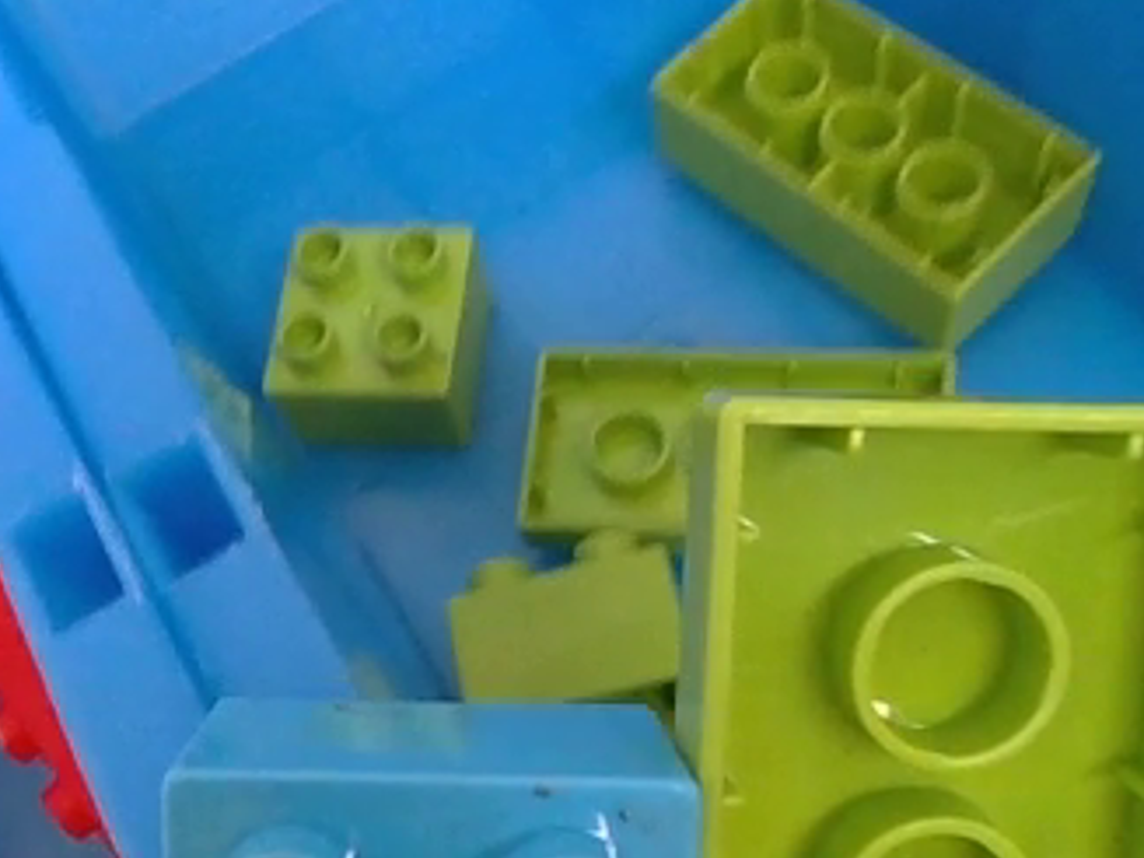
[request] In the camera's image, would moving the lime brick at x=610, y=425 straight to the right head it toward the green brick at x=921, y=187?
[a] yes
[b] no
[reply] a
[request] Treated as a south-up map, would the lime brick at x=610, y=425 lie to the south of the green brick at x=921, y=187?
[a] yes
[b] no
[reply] b
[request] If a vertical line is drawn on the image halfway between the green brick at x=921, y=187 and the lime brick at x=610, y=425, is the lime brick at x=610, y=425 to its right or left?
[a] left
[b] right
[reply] a
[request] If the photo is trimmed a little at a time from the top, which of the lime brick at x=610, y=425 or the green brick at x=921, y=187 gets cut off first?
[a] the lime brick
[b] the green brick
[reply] b
